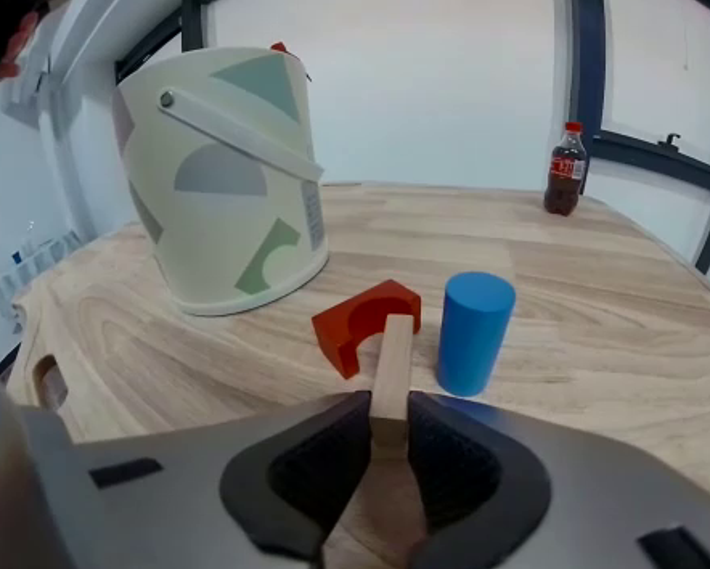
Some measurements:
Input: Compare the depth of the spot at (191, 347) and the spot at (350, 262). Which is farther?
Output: the spot at (350, 262)
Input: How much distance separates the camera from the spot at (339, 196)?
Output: approximately 524 mm
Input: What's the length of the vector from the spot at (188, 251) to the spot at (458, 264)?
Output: approximately 236 mm
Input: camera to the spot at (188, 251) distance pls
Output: approximately 167 mm
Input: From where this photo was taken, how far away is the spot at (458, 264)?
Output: approximately 227 mm
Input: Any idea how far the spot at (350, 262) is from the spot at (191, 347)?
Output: approximately 163 mm
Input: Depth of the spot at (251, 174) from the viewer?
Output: approximately 158 mm
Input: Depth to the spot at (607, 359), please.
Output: approximately 105 mm
